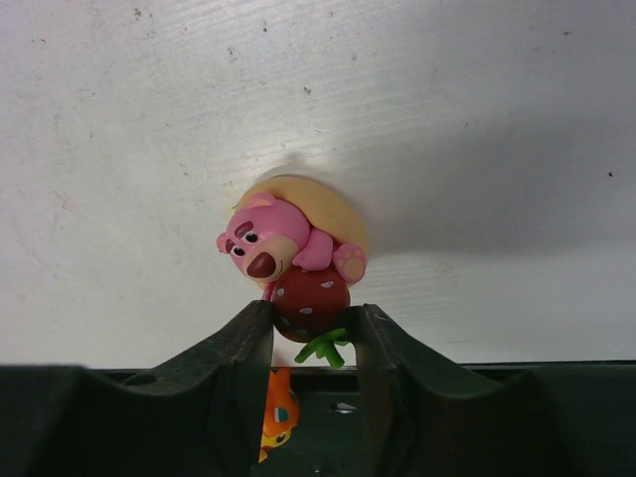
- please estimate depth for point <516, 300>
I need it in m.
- Approx. 0.173 m.
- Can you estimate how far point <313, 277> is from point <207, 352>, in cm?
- Approx. 5.4 cm.
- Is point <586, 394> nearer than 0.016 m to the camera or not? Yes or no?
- No.
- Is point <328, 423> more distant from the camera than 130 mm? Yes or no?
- Yes.
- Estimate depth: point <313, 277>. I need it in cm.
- Approx. 14.0 cm.
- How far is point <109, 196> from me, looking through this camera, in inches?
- Approx. 7.7 in.
